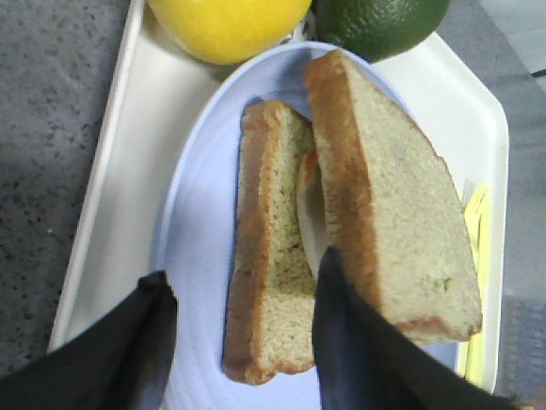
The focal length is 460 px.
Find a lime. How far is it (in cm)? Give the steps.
Position in the image: (376, 28)
Opposite edges: (316, 31), (433, 31)
Apparent span = 433 - 316 = 117 px
Actual span: about 6.2 cm
Depth = focal length * actual span / apparent span = 460 * 6.2 / 117 = 24.4 cm
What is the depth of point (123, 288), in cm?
17.7
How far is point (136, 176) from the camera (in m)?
0.182
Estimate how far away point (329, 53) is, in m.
0.193
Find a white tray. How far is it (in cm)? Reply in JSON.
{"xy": [160, 91], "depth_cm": 19.0}
